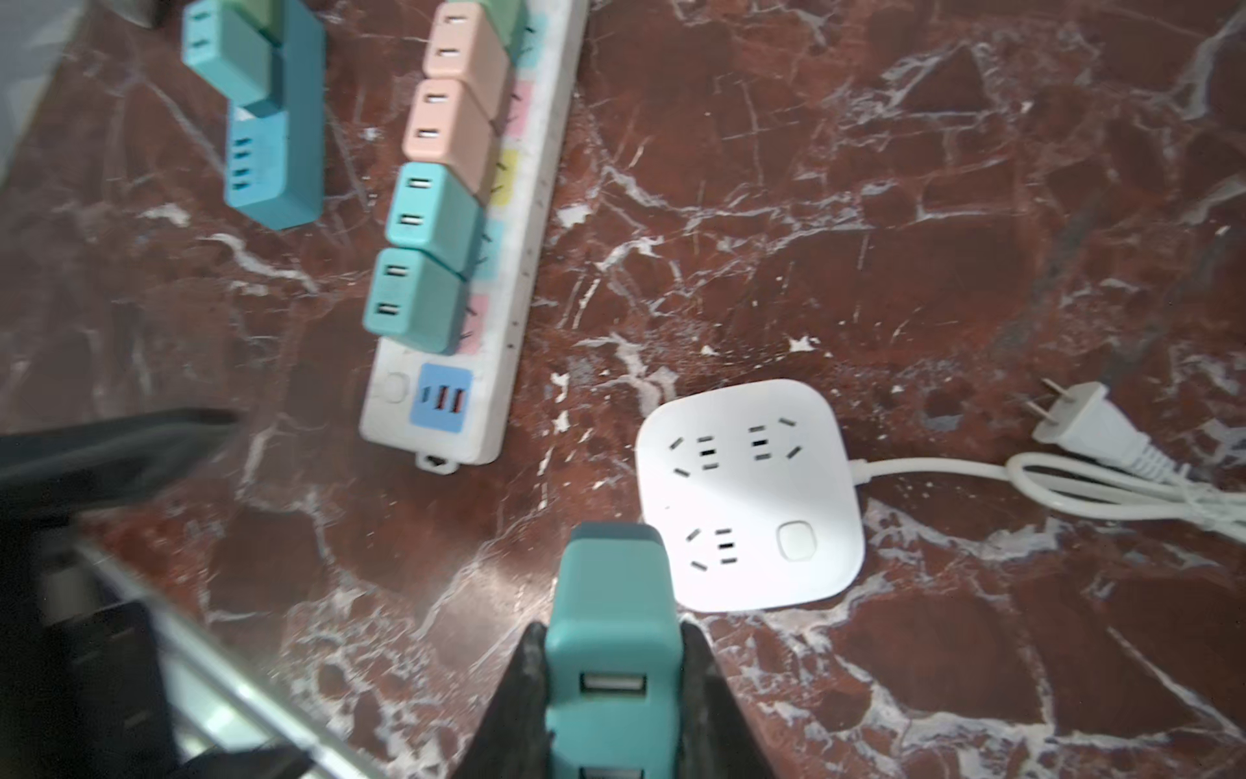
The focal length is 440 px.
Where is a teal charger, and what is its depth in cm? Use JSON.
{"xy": [611, 647], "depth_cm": 8.0}
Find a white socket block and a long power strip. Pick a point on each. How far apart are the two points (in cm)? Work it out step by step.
White socket block: pixel (751, 494), depth ≈ 21.1 cm
Long power strip: pixel (491, 391), depth ≈ 24.7 cm
Gap in the image plane ≈ 14.2 cm
Depth gap = 24.7 - 21.1 = 3.6 cm
Straight-line distance = sqrt(gap in the image plane^2 + depth gap^2) = sqrt(14.2^2 + 3.6^2) = 14.6 cm
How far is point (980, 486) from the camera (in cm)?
21.8
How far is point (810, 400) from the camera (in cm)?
21.1
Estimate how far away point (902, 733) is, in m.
0.211
